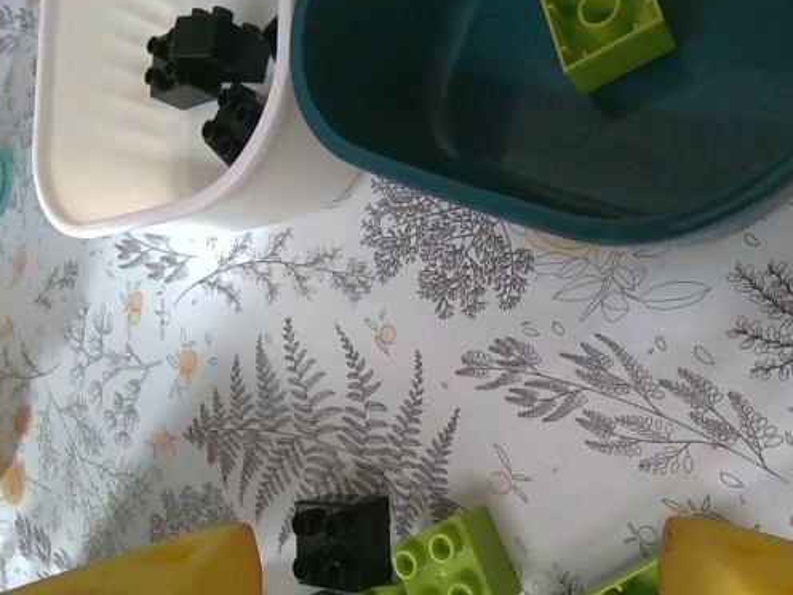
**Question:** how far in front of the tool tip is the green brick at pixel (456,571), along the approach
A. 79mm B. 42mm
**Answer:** A

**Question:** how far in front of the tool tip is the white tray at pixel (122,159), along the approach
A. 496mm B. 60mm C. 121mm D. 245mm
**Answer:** D

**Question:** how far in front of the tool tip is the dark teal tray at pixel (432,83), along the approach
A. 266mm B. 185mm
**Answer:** B

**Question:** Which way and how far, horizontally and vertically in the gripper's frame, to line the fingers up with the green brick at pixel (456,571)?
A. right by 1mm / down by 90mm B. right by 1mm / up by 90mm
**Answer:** A

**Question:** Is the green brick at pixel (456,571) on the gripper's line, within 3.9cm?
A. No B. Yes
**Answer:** A

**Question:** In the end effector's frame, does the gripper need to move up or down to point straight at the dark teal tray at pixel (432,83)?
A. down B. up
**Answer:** B

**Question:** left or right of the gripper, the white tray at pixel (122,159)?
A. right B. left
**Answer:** B

